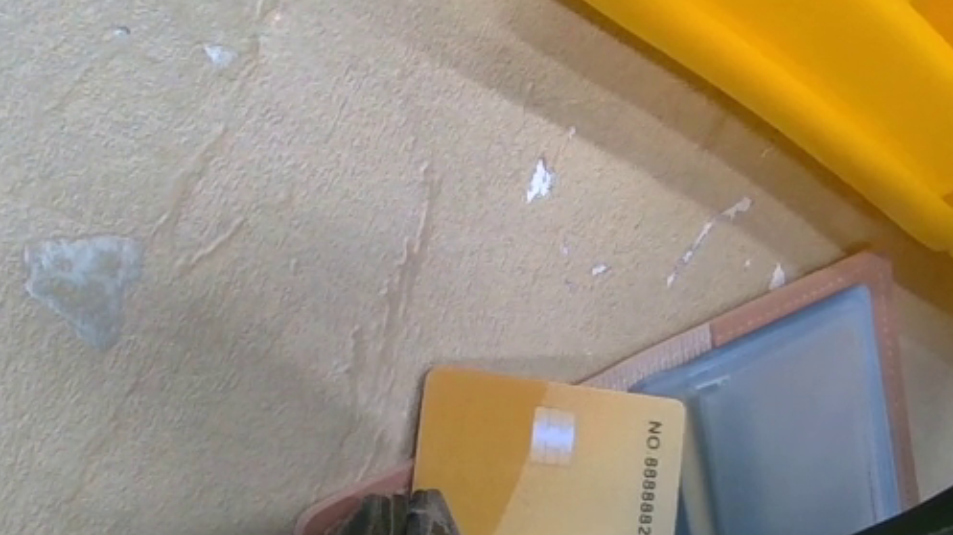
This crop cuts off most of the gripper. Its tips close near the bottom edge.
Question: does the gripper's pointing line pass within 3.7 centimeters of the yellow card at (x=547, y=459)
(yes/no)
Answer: yes

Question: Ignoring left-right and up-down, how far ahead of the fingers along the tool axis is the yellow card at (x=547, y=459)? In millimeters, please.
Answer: 12

